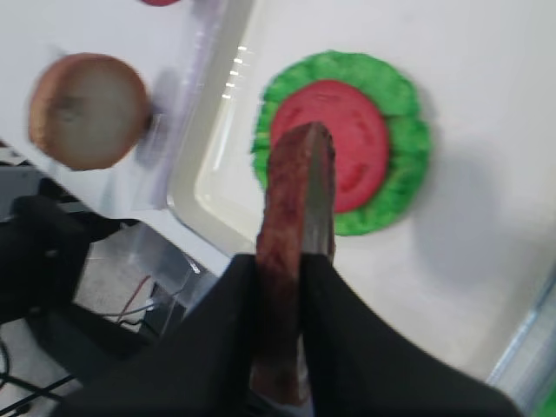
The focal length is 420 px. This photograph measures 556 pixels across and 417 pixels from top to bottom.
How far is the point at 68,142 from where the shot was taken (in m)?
0.311

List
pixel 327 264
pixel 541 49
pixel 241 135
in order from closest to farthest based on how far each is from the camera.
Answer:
pixel 327 264 → pixel 541 49 → pixel 241 135

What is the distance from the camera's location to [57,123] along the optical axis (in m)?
0.298

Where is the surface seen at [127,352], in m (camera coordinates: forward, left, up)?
(0.449, 0.161, -0.165)

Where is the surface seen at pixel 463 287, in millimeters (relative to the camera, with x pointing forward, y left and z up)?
(264, -113, -57)

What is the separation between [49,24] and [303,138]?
414mm

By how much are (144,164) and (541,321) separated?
0.322m

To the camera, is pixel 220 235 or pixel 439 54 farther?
pixel 220 235

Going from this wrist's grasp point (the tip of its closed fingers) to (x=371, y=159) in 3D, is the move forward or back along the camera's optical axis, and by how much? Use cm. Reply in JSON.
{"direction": "forward", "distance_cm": 13.0}

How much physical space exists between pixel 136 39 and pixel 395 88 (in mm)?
242

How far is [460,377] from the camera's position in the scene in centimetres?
6.2

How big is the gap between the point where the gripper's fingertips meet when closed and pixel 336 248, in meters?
0.183

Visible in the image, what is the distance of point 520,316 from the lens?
0.252 meters

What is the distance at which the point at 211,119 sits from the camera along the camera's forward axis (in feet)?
1.105

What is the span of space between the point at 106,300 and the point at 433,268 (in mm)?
1673

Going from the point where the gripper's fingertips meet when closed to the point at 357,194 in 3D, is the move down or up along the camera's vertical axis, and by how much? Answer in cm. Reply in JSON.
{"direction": "up", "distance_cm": 2.6}

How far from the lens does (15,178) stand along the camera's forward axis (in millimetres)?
1086

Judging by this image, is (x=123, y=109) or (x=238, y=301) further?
(x=123, y=109)

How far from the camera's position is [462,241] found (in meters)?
0.262

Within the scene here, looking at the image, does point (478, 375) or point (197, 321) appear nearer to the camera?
point (197, 321)

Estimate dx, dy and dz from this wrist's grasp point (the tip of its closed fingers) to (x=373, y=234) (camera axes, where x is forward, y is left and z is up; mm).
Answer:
(164, -64, -2)

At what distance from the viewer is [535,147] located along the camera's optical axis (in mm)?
241

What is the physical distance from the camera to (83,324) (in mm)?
463

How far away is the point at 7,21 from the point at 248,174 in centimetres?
34.0

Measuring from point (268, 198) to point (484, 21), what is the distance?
205mm

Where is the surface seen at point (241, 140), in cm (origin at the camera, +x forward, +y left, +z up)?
(33.2, 3.0, 4.3)

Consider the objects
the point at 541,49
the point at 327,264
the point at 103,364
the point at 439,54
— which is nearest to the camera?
the point at 327,264
